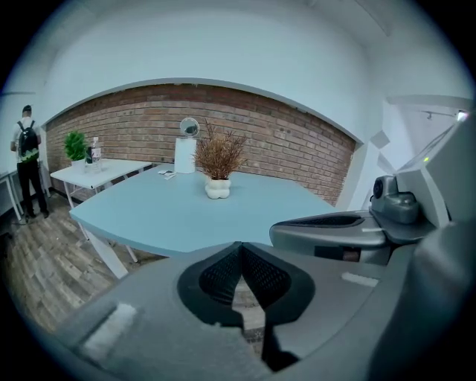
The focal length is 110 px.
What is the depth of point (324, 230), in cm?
7.4
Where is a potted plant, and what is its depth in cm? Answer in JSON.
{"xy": [219, 154], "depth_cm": 36.1}
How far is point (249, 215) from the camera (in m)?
0.367
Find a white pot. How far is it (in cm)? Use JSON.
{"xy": [216, 188], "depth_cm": 41.4}
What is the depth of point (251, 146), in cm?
89.9
